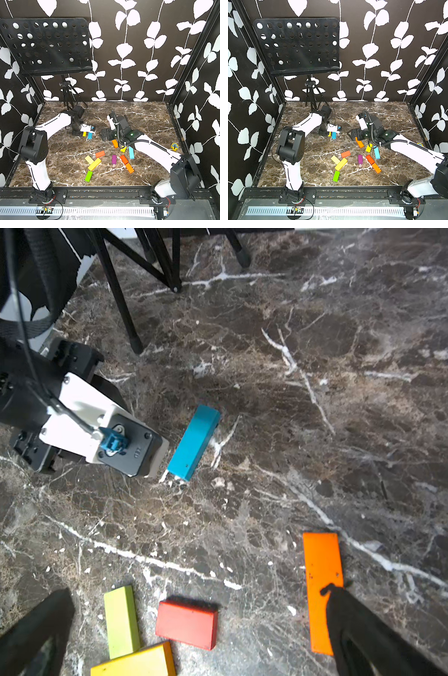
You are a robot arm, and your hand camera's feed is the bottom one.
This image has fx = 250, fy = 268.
is the gripper right of the pale yellow block at (121, 619)
Answer: yep
Please find the distance between the red-orange block at (186, 623) and the gripper's fingertips. No need to be exact. Answer in a sentence.
Answer: From the end effector fingertips to the red-orange block at (186, 623) it is 18 cm.
How long is a straight line from the fingertips to the orange block at (322, 578)? No need to be exact. Answer in a sentence.
Answer: The straight-line distance between the gripper tips and the orange block at (322, 578) is 17 cm.
Where is the pale yellow block at (121, 619) vertically relative to where my hand is pointing, in the wrist camera image? No need to be exact. Answer in a sentence.
Answer: For the arm to point straight at the pale yellow block at (121, 619), its up/down shift in the gripper's own frame is 18 cm down.
